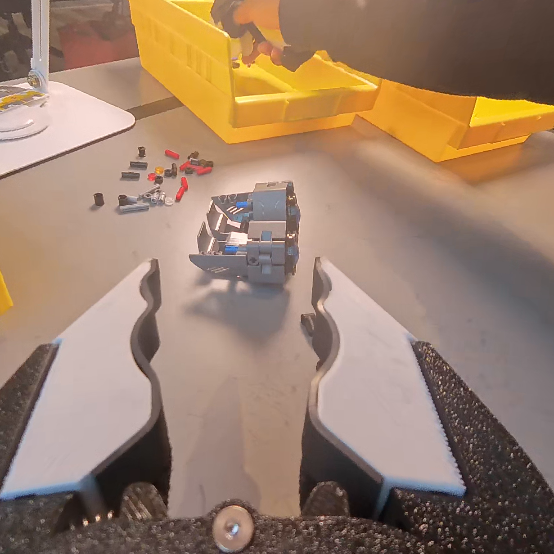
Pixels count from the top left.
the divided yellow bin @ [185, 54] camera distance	16.0 inches
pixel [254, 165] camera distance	15.2 inches
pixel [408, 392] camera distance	3.2 inches
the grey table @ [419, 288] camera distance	11.5 inches
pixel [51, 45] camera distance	80.6 inches
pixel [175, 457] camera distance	6.6 inches
